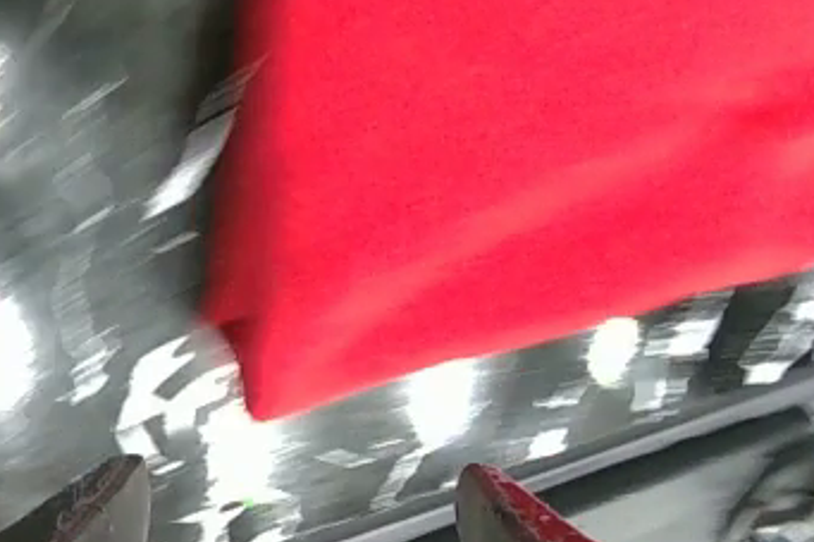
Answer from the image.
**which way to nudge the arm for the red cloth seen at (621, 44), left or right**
My answer: right.

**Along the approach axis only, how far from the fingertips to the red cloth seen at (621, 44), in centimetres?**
That'd be 6.8 centimetres.

